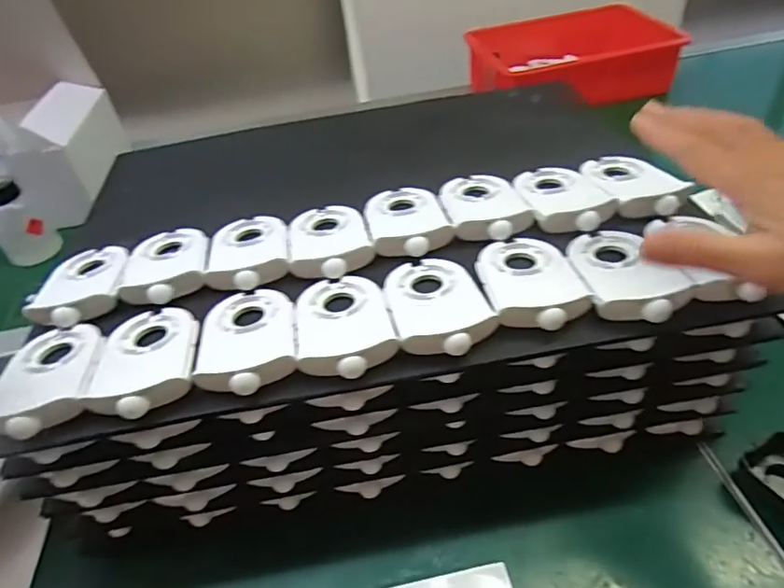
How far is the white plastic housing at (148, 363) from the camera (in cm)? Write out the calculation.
Endpoints: (89, 383), (191, 383)
Actual size ≈ 6.2 cm
Size in the image = 191 − 89 = 102 px
Focal length ≈ 540 px
Distance from the camera = focal length × actual size / size in the image = 540 × 6.2 / 102 = 32.8 cm
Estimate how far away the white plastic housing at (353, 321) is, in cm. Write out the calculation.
Endpoints: (297, 339), (398, 339)
Actual size ≈ 6.2 cm
Size in the image = 398 − 297 = 101 px
Distance from the camera = focal length × actual size / size in the image = 540 × 6.2 / 101 = 33.1 cm
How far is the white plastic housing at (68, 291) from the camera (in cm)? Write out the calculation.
Endpoints: (22, 312), (127, 258)
Actual size ≈ 8.5 cm
Size in the image = √((127 − 22)² + (312 − 258)²) = 118 px
Distance from the camera = focal length × actual size / size in the image = 540 × 8.5 / 118 = 38.9 cm
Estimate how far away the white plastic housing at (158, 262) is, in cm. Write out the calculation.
Endpoints: (125, 267), (205, 267)
Actual size ≈ 5.7 cm
Size in the image = 205 − 125 = 80 px
Distance from the camera = focal length × actual size / size in the image = 540 × 5.7 / 80 = 38.5 cm
